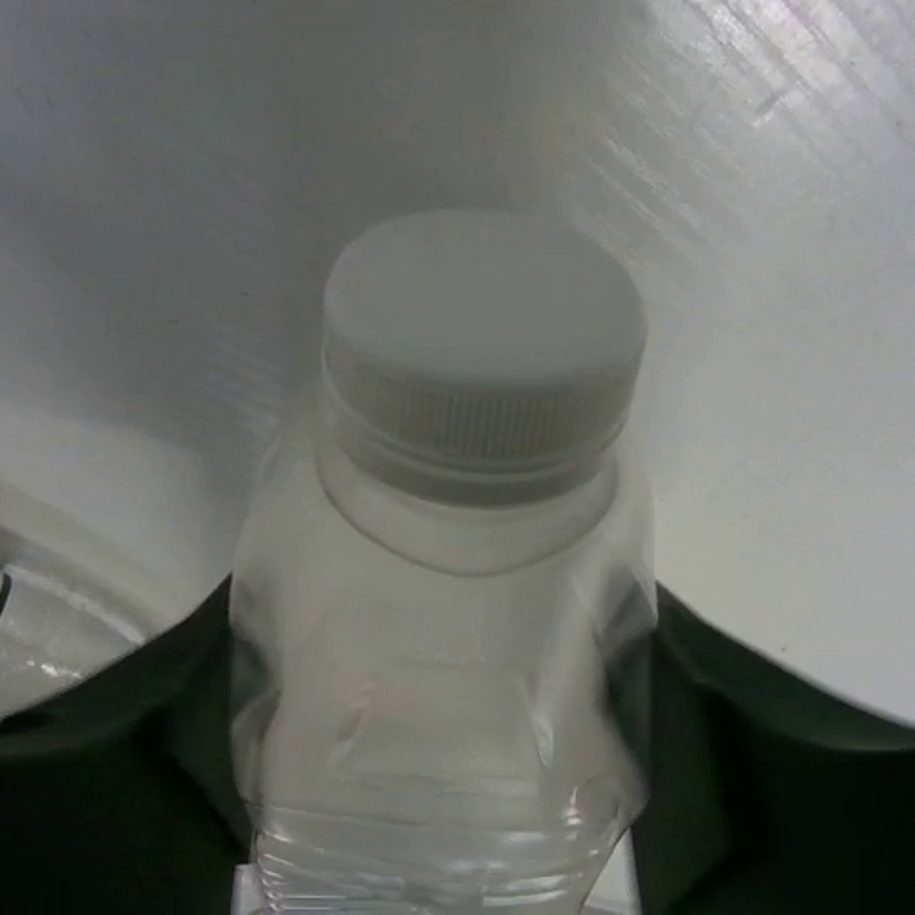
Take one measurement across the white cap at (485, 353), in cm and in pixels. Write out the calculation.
True size ≈ 4.9 cm
Edge pixels: (485, 212), (485, 502)
Apparent size = 502 - 212 = 290 px
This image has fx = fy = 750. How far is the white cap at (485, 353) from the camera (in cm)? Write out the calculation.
Depth = focal length × true size / apparent size = 750 × 4.9 / 290 = 12.7 cm
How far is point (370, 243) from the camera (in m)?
0.126
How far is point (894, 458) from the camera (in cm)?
16.7
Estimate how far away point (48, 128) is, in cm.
11.7
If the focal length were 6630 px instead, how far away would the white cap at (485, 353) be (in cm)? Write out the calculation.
Depth = focal length × true size / apparent size = 6630 × 4.9 / 290 = 112.0 cm
